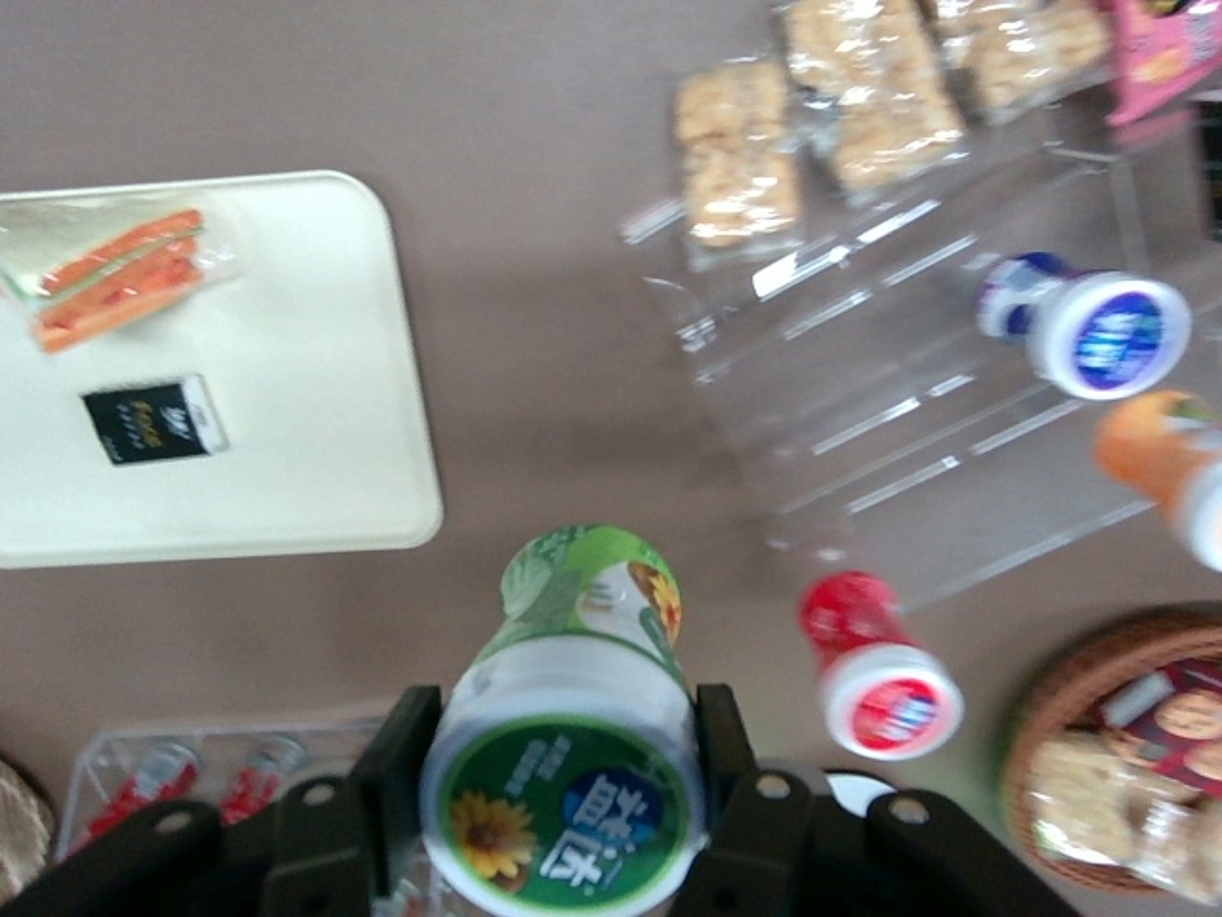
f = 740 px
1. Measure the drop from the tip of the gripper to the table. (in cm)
36.8
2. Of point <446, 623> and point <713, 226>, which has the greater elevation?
point <713, 226>
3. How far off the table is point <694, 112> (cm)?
2.8
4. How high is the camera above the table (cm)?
48.7
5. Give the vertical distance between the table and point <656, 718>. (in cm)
39.0
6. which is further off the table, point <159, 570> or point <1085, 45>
point <1085, 45>
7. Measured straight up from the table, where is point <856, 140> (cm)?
4.3
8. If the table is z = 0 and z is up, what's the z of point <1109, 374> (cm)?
17.2
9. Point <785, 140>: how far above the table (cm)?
2.9
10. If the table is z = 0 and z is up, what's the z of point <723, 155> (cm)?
4.1
